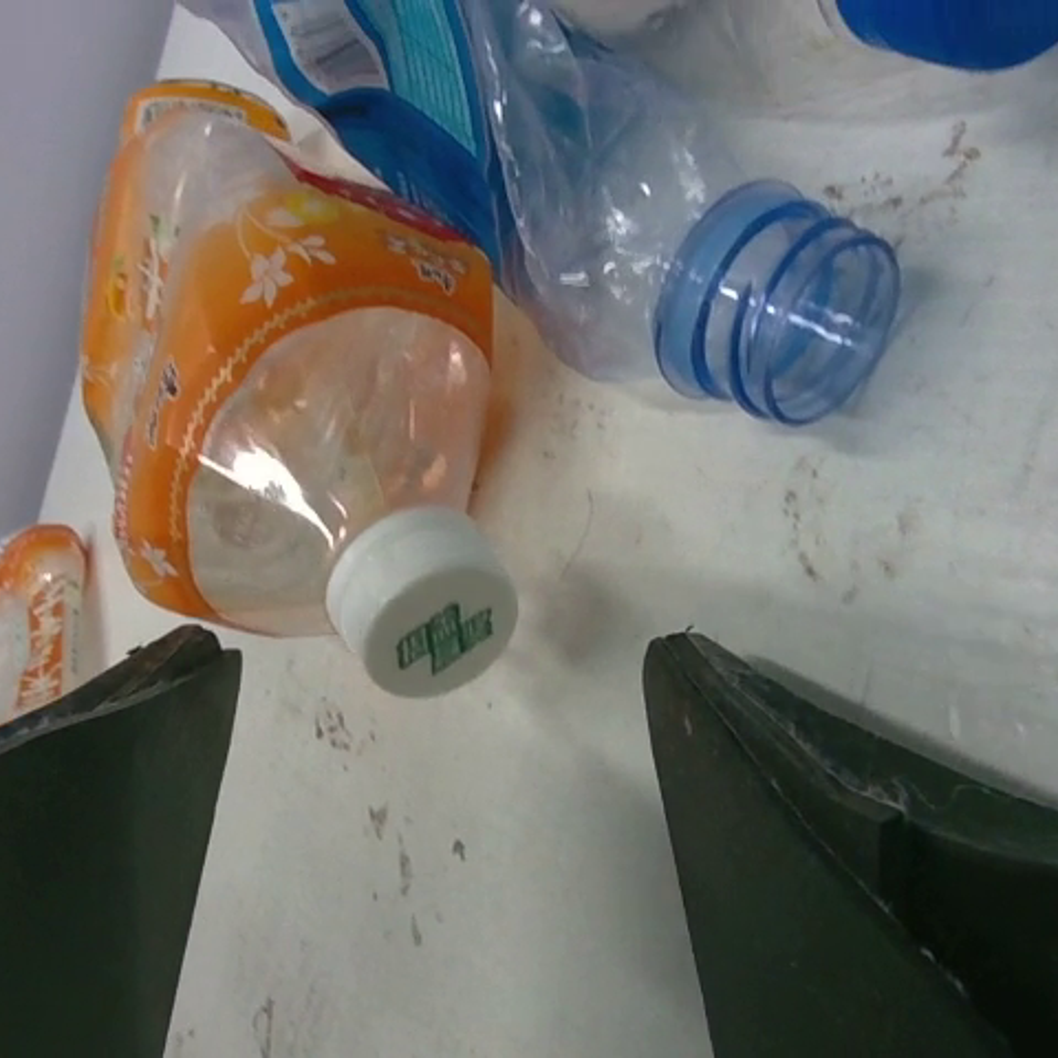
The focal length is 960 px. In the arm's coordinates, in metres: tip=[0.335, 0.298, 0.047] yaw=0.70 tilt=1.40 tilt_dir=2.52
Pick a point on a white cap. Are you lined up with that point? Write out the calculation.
White cap: at (417, 594)
Going straight down, the gripper lands at: (619, 680)
Offset right in the image: about -0.005 m
Offset up in the image: about 0.010 m
Image right, in the arm's axes = (cos(yaw), sin(yaw)) = (cos(0.70), sin(0.70)) = (0.765, 0.644)
Image up, in the arm's axes = (-sin(yaw), cos(yaw)) = (-0.644, 0.765)
Move = offset right * image right + offset up * image up = -0.005 * (0.765, 0.644) + 0.010 * (-0.644, 0.765) = (-0.010, 0.004) m
Goal = tip + move = (0.335, 0.298) + (-0.010, 0.004) = (0.325, 0.302) m
Distance to move = sqrt((-0.010)^2 + 0.004^2) = 0.011 m
Lined up (within 0.02 m)? 0.011 < 0.02, so yes
